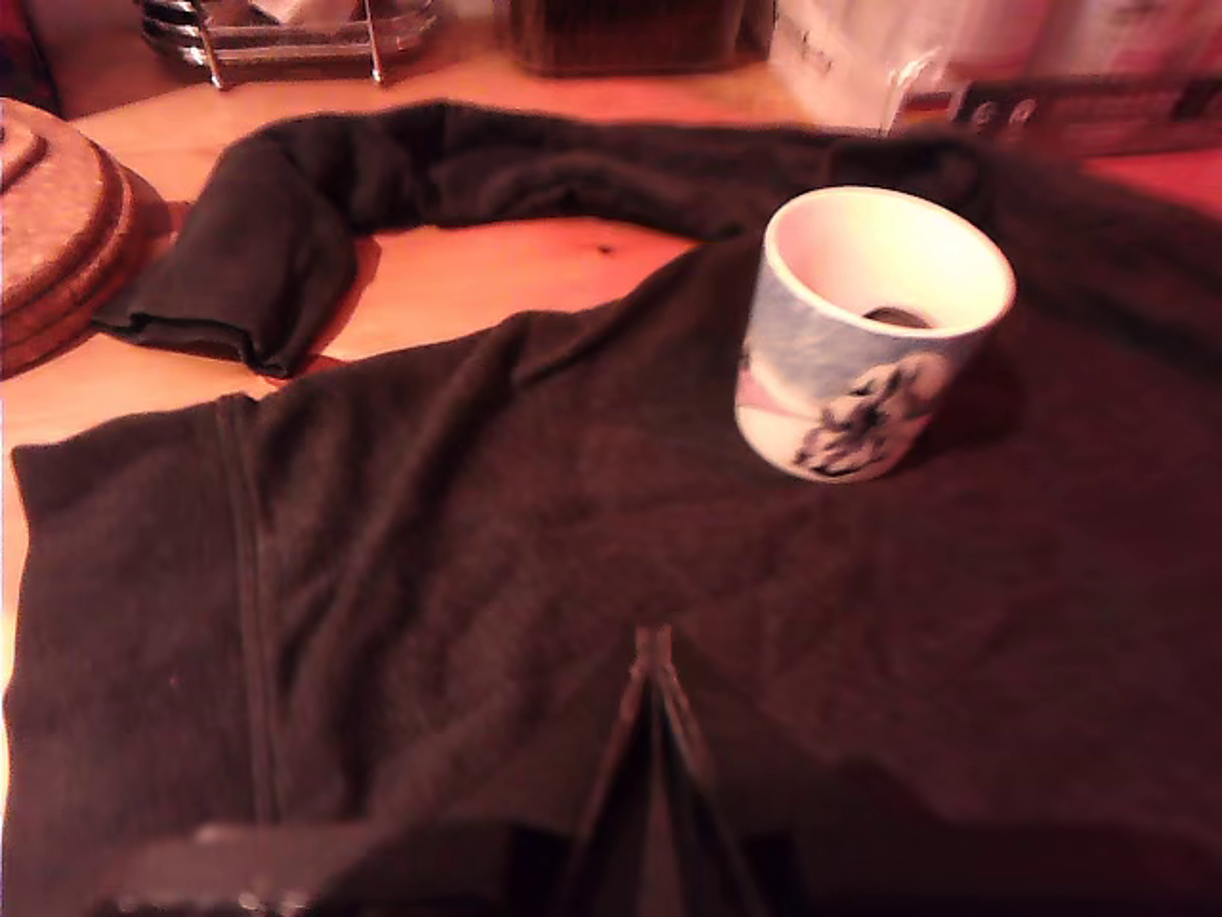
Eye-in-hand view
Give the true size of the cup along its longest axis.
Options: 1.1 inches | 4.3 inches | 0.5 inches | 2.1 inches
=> 4.3 inches
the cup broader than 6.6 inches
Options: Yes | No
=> No
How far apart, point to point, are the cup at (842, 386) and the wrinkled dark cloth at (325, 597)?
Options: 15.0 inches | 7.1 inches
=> 7.1 inches
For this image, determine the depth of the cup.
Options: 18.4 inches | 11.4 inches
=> 11.4 inches
